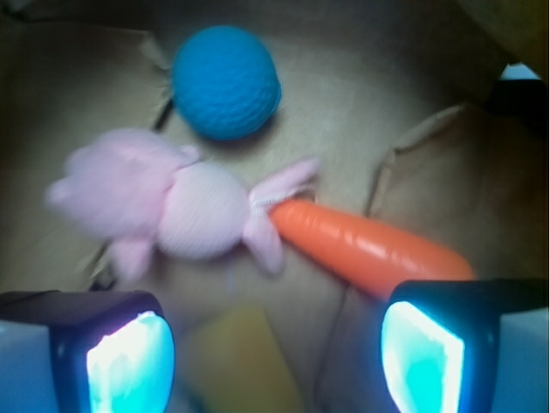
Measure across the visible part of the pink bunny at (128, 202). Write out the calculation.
True size ≈ 8.7 cm
Edges: (47, 189), (274, 227)
Size in pixels = sqrt((274 - 47)^2 + (227 - 189)^2) = 230 px
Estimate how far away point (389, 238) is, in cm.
10.2
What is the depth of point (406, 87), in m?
0.13
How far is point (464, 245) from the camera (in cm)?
11.9
